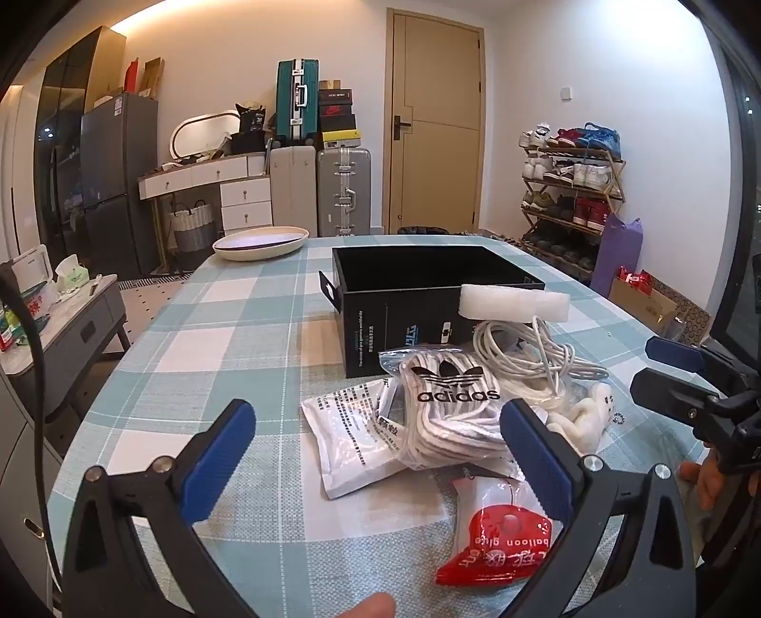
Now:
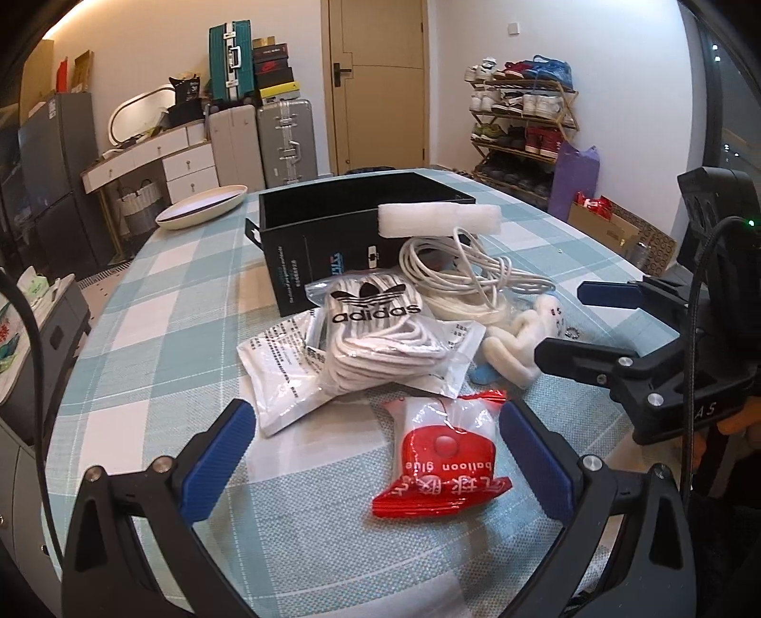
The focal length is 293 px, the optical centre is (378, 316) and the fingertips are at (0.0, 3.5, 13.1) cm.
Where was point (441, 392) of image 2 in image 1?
[510, 475]
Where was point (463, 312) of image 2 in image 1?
[528, 396]
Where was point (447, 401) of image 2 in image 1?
[514, 483]
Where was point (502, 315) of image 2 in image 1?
[562, 401]
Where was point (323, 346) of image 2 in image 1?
[398, 418]
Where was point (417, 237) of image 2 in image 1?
[495, 321]
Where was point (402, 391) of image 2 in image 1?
[471, 470]
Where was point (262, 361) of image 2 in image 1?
[329, 423]
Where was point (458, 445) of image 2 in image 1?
[521, 523]
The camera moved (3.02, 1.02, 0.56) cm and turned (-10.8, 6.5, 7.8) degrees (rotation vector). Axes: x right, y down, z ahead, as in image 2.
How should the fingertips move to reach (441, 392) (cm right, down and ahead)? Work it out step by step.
Match in image 1: (510, 475)
Lens distortion: too large to triangulate
Depth: about 13.3 cm
Right of the camera: about 2.9 cm
Down from the camera: about 3.6 cm
From the fingertips = (right, down, depth) - fingertips = (2.9, 3.6, 13.3) - (0.0, 3.5, 13.1) = (2.9, 0.1, 0.2) cm
Between the fingers? maybe
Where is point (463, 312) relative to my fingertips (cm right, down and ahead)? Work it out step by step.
Match in image 1: (528, 396)
Lens distortion: too large to triangulate
Depth: about 19.1 cm
Right of the camera: about 5.7 cm
Down from the camera: about -0.3 cm
From the fingertips = (right, down, depth) - fingertips = (5.7, -0.3, 19.1) - (0.0, 3.5, 13.1) = (5.7, -3.8, 6.0) cm
Between the fingers? no
